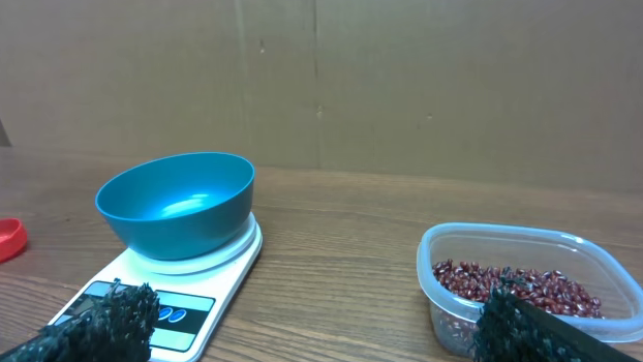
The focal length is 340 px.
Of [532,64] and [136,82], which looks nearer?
[532,64]

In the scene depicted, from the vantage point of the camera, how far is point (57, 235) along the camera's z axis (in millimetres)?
470

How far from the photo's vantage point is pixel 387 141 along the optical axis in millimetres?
596

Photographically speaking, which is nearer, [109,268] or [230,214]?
[230,214]

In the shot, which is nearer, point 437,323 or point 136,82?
point 437,323

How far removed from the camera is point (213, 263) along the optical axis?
35.0cm

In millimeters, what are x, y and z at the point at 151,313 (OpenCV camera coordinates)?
(-47, 37, 93)

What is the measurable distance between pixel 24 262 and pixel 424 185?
0.580 meters

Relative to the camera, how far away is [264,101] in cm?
62.3

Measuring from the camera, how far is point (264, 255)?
0.414 meters

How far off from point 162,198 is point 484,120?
49.7 centimetres

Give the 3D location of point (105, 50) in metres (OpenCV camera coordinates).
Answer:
(-0.428, -0.260, 0.661)

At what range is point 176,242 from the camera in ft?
1.056

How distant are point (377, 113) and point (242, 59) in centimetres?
25.9

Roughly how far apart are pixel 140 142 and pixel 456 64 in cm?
65.3

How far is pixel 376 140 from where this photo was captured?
601 millimetres

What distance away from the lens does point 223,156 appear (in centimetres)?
43.7

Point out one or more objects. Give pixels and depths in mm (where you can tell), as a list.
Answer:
- clear plastic tub [614, 276]
- dark red beans [516, 287]
- blue bowl [176, 204]: 442 mm
- brown cardboard wall [408, 81]: 545 mm
- white scale [193, 290]: 332 mm
